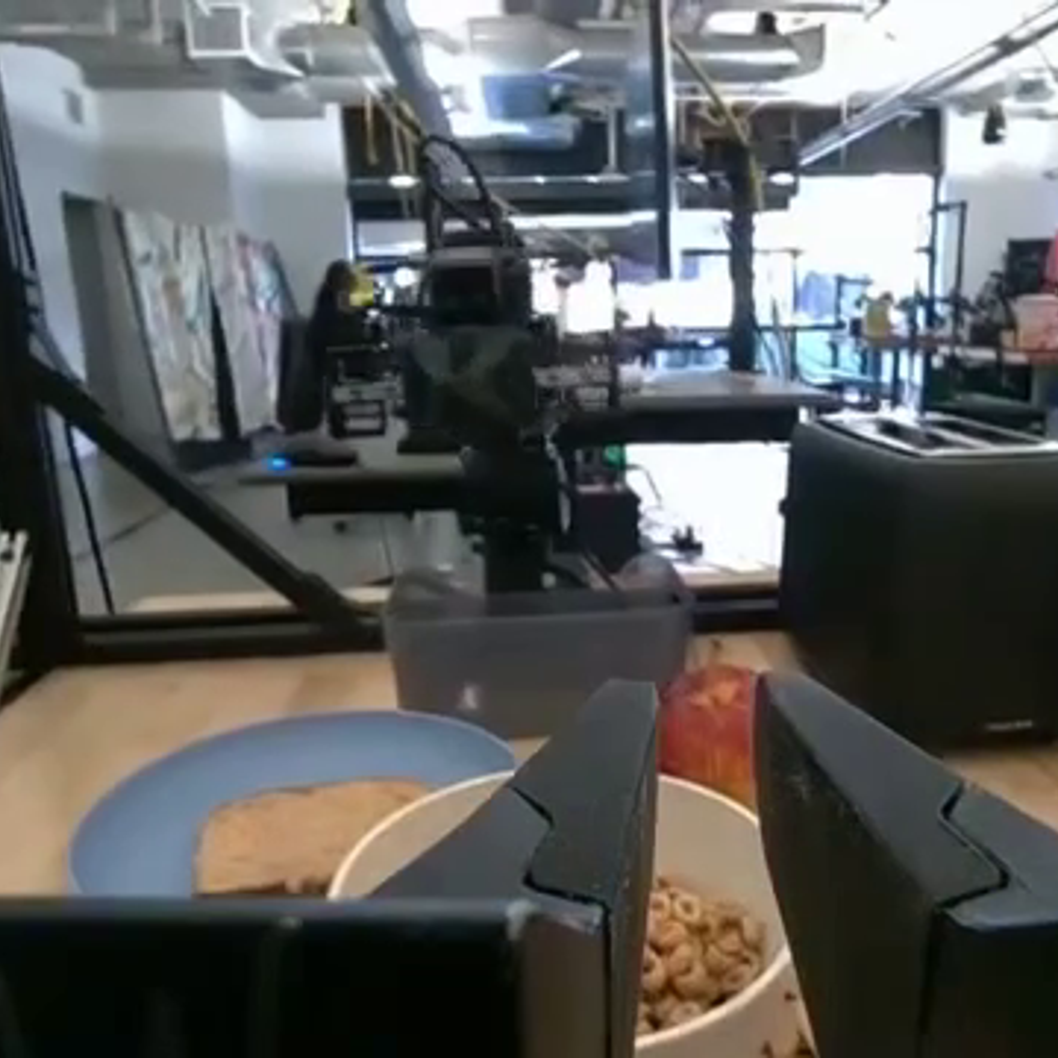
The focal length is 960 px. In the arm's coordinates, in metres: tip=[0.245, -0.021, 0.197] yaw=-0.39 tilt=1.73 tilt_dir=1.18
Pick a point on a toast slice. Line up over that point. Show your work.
Toast slice: at (283, 836)
Going straight down, the gripper lands: below the image
Offset right in the image ≈ -0.168 m
Offset up in the image ≈ 0.298 m
Image right, in the arm's axes = (cos(yaw), sin(yaw)) = (cos(-0.39), sin(-0.39)) = (0.925, -0.380)
Image up, in the arm's axes = (-sin(yaw), cos(yaw)) = (0.380, 0.925)
Move = offset right · image right + offset up · image up = -0.168 · (0.925, -0.380) + 0.298 · (0.380, 0.925) = (-0.042, 0.339) m
Target = tip + move = (0.245, -0.021) + (-0.042, 0.339) = (0.203, 0.318) m
Length of the move = √((-0.042)² + 0.339²) = 0.342 m
Lined up to begin with (within 0.02 m)? 0.342 ≥ 0.02, so no
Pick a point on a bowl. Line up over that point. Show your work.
Bowl: at (706, 853)
Going straight down, the gripper lands: below the image
Offset right in the image ≈ 0.021 m
Offset up in the image ≈ 0.223 m
Image right, in the arm's axes = (cos(yaw), sin(yaw)) = (cos(-0.39), sin(-0.39)) = (0.925, -0.380)
Image up, in the arm's axes = (-sin(yaw), cos(yaw)) = (0.380, 0.925)
Move = offset right · image right + offset up · image up = 0.021 · (0.925, -0.380) + 0.223 · (0.380, 0.925) = (0.104, 0.198) m
Target = tip + move = (0.245, -0.021) + (0.104, 0.198) = (0.349, 0.177) m
Length of the move = √(0.104² + 0.198²) = 0.224 m
Lined up to begin with (within 0.02 m)? 0.224 ≥ 0.02, so no
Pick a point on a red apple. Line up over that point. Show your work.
Red apple: at (706, 703)
Going straight down, the gripper lands: below the image
Offset right in the image ≈ 0.027 m
Offset up in the image ≈ 0.298 m
Image right, in the arm's axes = (cos(yaw), sin(yaw)) = (cos(-0.39), sin(-0.39)) = (0.925, -0.380)
Image up, in the arm's axes = (-sin(yaw), cos(yaw)) = (0.380, 0.925)
Move = offset right · image right + offset up · image up = 0.027 · (0.925, -0.380) + 0.298 · (0.380, 0.925) = (0.138, 0.265) m
Target = tip + move = (0.245, -0.021) + (0.138, 0.265) = (0.383, 0.244) m
Length of the move = √(0.138² + 0.265²) = 0.299 m
Lined up to begin with (within 0.02 m)? 0.299 ≥ 0.02, so no
